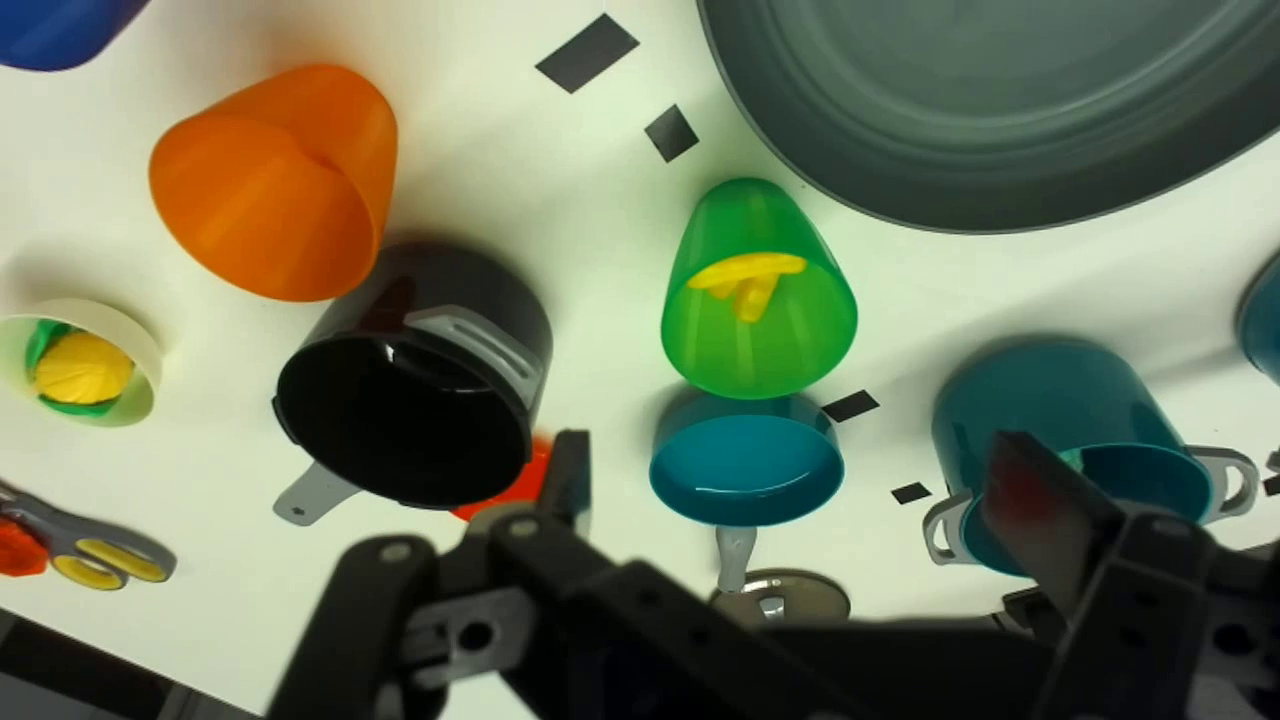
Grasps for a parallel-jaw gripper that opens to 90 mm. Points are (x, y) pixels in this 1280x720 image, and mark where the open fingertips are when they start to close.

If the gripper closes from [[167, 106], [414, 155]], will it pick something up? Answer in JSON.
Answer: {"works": true}

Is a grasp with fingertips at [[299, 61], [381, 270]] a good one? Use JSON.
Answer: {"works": true}

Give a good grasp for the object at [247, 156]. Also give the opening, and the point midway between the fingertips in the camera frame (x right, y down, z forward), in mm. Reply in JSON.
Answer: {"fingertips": [[179, 97], [395, 247]], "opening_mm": 90, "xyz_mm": [-136, -72, 287]}

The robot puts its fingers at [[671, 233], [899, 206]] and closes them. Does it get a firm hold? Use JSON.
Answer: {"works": false, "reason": "finger_hits_object"}

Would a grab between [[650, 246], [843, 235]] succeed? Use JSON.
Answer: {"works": true}

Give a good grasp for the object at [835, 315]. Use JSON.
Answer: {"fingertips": [[652, 252], [844, 223]]}

